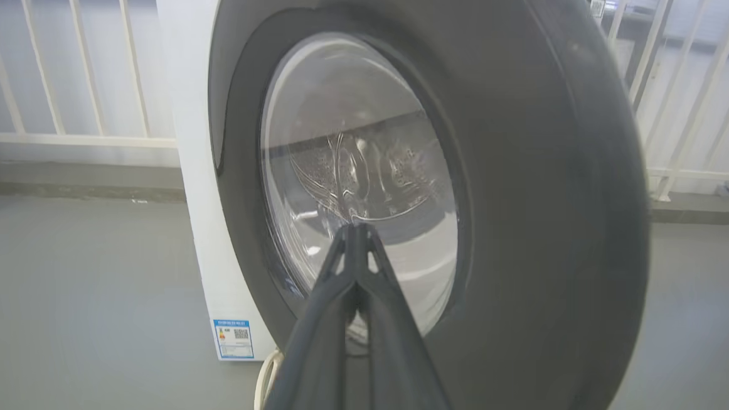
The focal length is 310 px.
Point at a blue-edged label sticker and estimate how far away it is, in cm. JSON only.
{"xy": [232, 330], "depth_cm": 57.8}
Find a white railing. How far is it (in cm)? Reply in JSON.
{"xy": [21, 135], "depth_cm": 112.8}
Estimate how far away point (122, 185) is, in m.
1.17
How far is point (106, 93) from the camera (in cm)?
111.2
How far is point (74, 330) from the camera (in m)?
0.66
